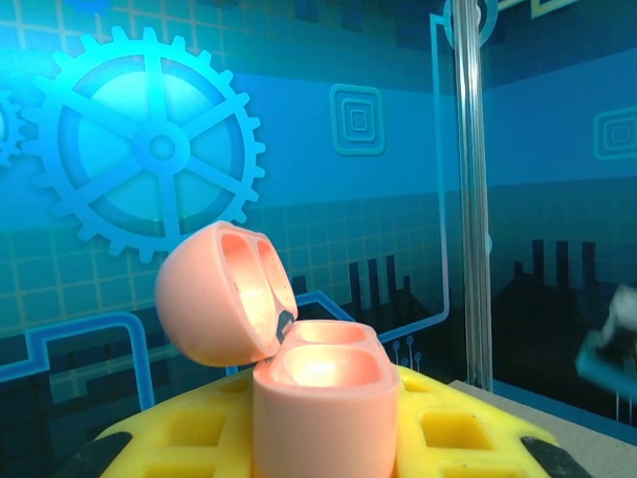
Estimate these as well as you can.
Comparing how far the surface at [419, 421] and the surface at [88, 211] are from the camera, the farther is the surface at [88, 211].
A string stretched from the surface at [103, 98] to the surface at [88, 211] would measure 134 mm.
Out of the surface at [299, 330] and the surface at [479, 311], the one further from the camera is the surface at [479, 311].
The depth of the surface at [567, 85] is 688 mm.
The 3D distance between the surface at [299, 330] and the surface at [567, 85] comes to 791 mm.
